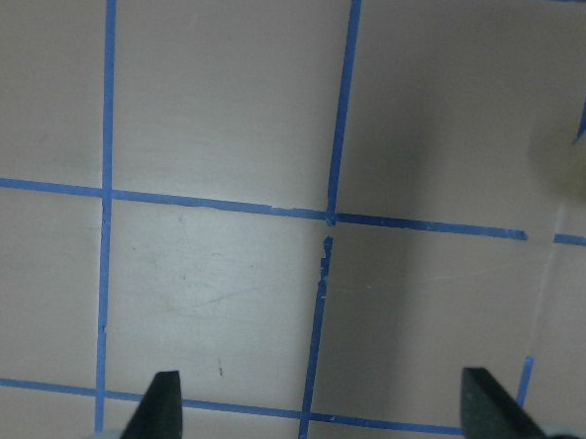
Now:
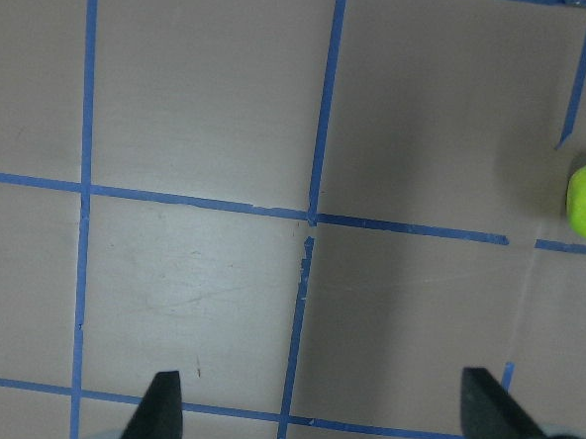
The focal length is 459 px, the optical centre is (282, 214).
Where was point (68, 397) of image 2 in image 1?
[92, 398]
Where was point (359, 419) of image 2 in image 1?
[380, 416]
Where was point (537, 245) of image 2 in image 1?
[555, 240]
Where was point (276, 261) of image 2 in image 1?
[296, 261]
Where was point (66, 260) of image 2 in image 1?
[89, 264]
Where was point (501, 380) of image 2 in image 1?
[521, 375]
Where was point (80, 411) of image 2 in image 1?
[104, 412]
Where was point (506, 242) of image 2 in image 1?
[524, 237]
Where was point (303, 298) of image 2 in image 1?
[323, 296]
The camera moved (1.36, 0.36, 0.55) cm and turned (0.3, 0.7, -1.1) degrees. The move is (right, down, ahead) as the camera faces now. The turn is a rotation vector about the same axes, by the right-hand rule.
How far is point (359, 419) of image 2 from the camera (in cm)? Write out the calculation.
Same point in image 1: (380, 416)
Lens distortion: small
Without the rotation = (380, 416) rotated by (-0.3, -0.7, 1.1) degrees = (370, 420)
Disparity in x = 370 - 359 = 11 px
Pixels from centre = 370 - 282 = 88 px
Depth = (focal length × move right - pixels from centre × move ahead) / disparity = (459 × 1.36 - 88 × 0.55) / 11 = (624.24 - 48.4) / 11 = 575.84 / 11 = 52.3 cm
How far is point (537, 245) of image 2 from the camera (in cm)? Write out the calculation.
Same point in image 1: (555, 240)
Lens distortion: small
Without the rotation = (555, 240) rotated by (-0.3, -0.7, 1.1) degrees = (547, 247)
Disparity in x = 547 - 537 = 10 px
Pixels from centre = 547 - 282 = 265 px
Depth = (focal length × move right - pixels from centre × move ahead) / disparity = (459 × 1.36 - 265 × 0.55) / 10 = (624.24 - 145.75) / 10 = 478.49 / 10 = 47.8 cm
